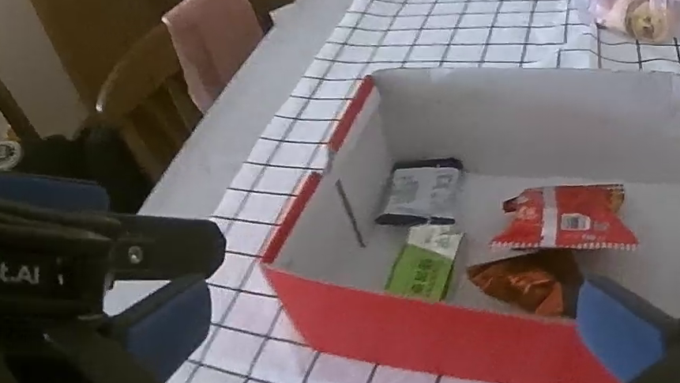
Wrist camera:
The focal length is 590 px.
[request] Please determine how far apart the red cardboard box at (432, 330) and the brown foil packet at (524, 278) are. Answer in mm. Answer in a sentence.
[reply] The distance of the red cardboard box at (432, 330) from the brown foil packet at (524, 278) is about 74 millimetres.
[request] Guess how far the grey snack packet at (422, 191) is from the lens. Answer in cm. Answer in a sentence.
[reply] The range from the camera to the grey snack packet at (422, 191) is 49.3 centimetres.
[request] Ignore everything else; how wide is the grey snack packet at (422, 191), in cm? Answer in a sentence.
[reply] To grasp the grey snack packet at (422, 191), the gripper must open about 6.3 centimetres.
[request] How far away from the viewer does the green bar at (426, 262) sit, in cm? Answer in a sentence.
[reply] The green bar at (426, 262) has a depth from the camera of 43.1 centimetres.
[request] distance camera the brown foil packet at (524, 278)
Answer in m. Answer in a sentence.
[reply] The z-distance from the camera to the brown foil packet at (524, 278) is 0.361 metres.
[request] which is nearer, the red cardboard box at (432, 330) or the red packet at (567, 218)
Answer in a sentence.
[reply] Measured from the camera, the closer of the red cardboard box at (432, 330) and the red packet at (567, 218) is the red cardboard box.
